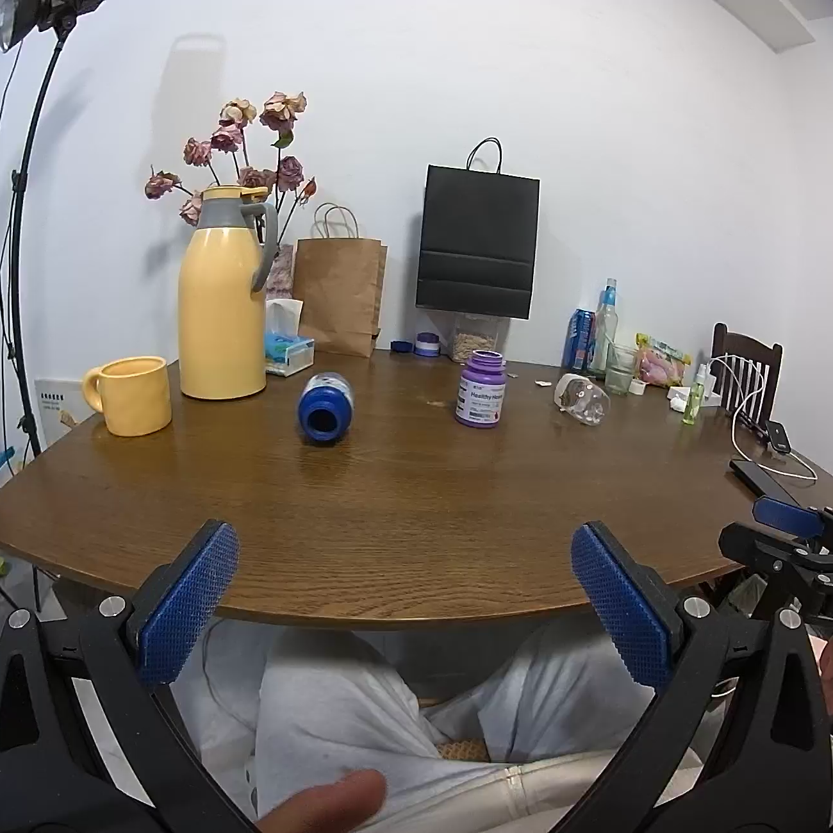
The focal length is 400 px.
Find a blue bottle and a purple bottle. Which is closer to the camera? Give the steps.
Blue bottle: at (327, 407), depth ~ 41.5 cm
Purple bottle: at (482, 388), depth ~ 51.3 cm
Compare the depths: 41.5 < 51.3
Answer: blue bottle
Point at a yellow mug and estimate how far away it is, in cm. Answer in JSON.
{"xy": [131, 396], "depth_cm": 37.4}
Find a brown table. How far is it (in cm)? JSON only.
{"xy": [407, 513], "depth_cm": 33.3}
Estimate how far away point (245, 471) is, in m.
0.36
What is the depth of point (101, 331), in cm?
87.6
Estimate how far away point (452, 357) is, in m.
0.91
